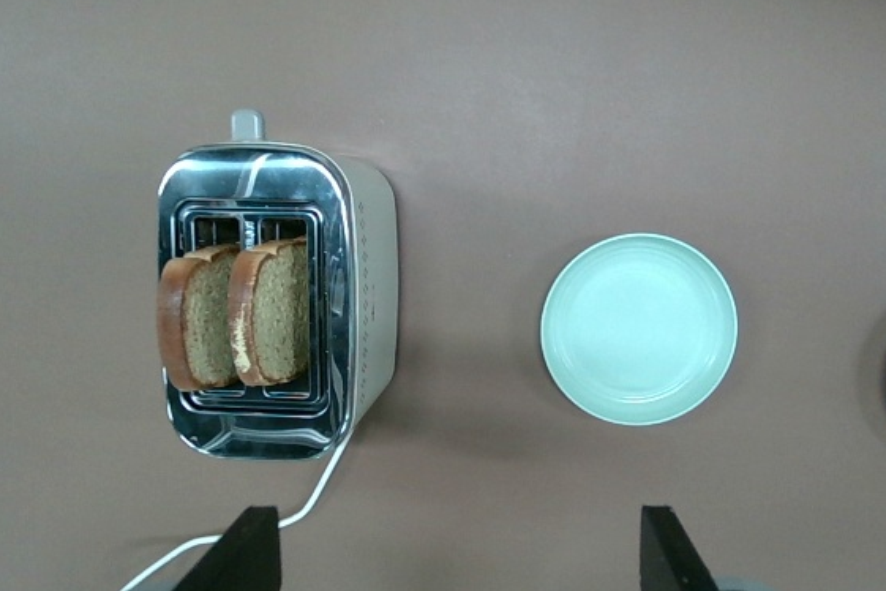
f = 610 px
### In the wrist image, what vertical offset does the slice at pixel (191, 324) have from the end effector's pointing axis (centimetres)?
1 centimeter up

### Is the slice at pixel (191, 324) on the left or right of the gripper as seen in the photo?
left

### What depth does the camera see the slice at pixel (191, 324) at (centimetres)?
~43 centimeters

